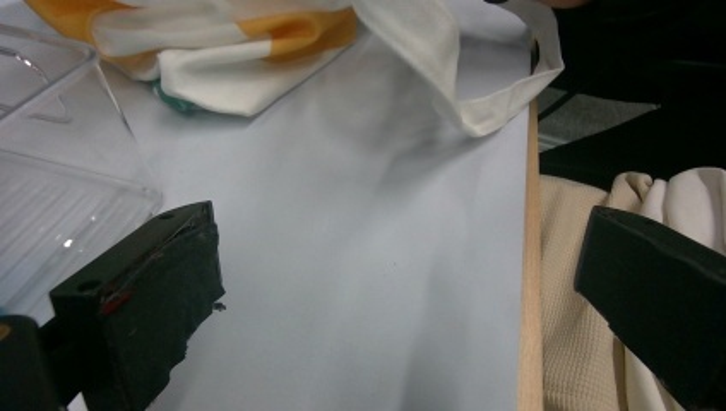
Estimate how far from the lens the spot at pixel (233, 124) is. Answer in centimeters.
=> Roughly 22.7 centimeters from the viewpoint.
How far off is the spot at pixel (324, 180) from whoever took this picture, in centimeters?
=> I'd estimate 20.4 centimeters.
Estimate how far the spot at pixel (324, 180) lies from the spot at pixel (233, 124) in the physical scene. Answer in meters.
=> Roughly 0.072 meters in a straight line.
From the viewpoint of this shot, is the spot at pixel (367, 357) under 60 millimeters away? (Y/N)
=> N
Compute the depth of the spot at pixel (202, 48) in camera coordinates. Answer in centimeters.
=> It's 21.1 centimeters away.
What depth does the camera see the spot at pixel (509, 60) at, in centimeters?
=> I'd say 29.9 centimeters.
